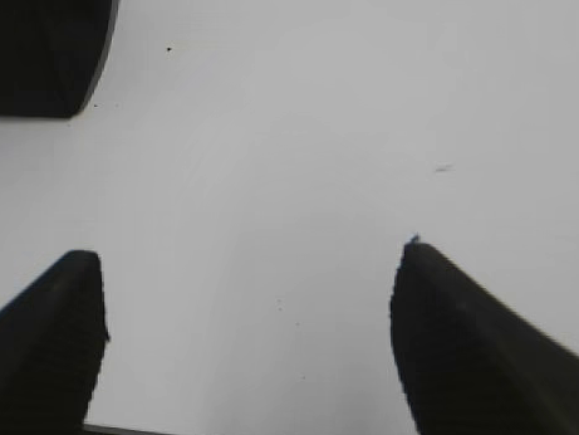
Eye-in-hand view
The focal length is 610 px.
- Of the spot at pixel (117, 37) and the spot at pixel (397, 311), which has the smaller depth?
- the spot at pixel (397, 311)
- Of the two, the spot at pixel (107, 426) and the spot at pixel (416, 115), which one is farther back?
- the spot at pixel (416, 115)
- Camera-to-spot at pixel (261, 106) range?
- around 42.8 cm
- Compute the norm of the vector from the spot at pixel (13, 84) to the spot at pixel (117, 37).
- around 9.9 cm
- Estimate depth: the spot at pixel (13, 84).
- around 39.0 cm
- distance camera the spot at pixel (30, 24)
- around 35.6 cm
